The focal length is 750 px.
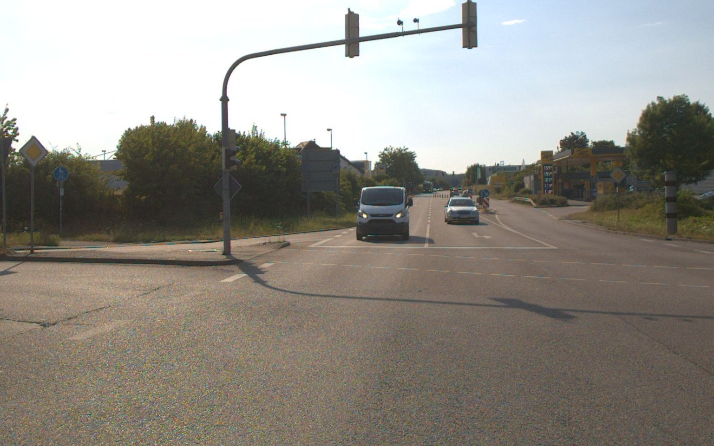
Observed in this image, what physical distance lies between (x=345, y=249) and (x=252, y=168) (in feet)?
68.1

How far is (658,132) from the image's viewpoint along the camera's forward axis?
183 feet

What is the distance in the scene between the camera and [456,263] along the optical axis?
17989 millimetres

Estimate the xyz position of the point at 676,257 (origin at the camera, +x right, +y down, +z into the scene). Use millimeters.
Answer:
(8029, 830, 19217)

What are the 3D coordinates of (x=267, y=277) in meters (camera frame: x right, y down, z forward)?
(-1.77, 1.03, 14.79)

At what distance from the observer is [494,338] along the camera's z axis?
8.50 metres

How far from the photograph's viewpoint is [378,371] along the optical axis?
22.4 ft

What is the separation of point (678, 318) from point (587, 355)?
120 inches

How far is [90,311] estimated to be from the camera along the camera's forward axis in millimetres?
10422

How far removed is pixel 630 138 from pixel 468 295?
50.0 meters

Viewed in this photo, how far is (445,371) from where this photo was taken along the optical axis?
687 centimetres

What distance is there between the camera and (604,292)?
12725mm

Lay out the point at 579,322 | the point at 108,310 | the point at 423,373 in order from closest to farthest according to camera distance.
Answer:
the point at 423,373 < the point at 579,322 < the point at 108,310

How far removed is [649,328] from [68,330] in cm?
700

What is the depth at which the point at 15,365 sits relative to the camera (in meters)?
6.92

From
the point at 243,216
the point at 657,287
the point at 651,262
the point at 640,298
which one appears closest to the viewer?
the point at 640,298

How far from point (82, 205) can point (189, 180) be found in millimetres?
5291

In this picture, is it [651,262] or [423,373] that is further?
[651,262]

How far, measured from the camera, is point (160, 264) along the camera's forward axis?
18.0 metres

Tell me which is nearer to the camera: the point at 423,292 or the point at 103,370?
the point at 103,370

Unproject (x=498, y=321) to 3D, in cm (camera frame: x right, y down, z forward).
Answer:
(180, 119, 967)

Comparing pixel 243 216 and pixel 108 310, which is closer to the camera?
pixel 108 310

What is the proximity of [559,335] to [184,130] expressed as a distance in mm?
34642
